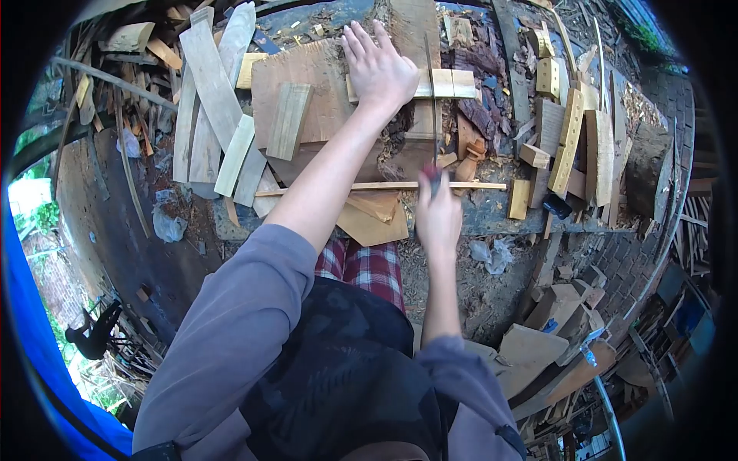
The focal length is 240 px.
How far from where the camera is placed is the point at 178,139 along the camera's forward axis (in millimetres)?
449

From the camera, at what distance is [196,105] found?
41.3cm

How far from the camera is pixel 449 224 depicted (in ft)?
1.097

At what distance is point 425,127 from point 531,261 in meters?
1.543

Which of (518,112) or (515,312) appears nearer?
(518,112)

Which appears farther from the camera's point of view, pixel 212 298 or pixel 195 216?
pixel 195 216

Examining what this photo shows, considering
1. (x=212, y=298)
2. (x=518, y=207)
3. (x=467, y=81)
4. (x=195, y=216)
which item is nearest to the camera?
(x=212, y=298)

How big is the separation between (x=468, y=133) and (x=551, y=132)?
24.2 cm

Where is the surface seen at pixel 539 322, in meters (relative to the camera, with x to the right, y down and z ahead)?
(1.179, 0.586, 1.206)

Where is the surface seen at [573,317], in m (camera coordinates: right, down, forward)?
(1.529, 0.598, 1.150)

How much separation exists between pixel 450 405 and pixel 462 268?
4.296ft

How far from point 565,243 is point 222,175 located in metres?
1.962

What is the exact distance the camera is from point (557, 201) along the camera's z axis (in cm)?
48.9

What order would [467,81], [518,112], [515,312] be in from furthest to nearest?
[515,312] > [518,112] > [467,81]

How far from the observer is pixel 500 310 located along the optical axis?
5.261 feet

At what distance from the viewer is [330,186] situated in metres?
0.242

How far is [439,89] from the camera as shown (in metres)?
0.286

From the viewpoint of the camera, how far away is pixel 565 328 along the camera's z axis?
122.5 centimetres

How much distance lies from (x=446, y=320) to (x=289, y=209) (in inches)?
11.43

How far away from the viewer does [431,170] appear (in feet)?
1.115

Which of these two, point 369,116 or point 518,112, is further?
point 518,112

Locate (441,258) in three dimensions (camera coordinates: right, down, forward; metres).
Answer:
(0.111, 0.033, 0.336)

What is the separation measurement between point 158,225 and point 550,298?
2.772 metres
